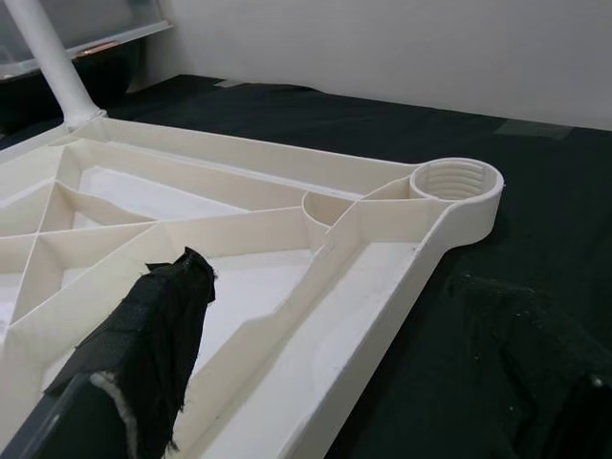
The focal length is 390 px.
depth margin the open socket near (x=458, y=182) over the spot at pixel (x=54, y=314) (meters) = 0.036
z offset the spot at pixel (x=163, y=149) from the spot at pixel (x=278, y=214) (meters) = 0.168
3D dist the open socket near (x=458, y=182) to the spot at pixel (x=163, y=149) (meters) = 0.311
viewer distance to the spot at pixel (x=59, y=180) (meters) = 0.374
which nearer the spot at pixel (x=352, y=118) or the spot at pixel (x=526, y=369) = spot at pixel (x=526, y=369)
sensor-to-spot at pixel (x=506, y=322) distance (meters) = 0.078
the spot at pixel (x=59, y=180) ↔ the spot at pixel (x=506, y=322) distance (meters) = 0.412
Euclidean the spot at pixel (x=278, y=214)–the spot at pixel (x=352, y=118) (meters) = 0.233
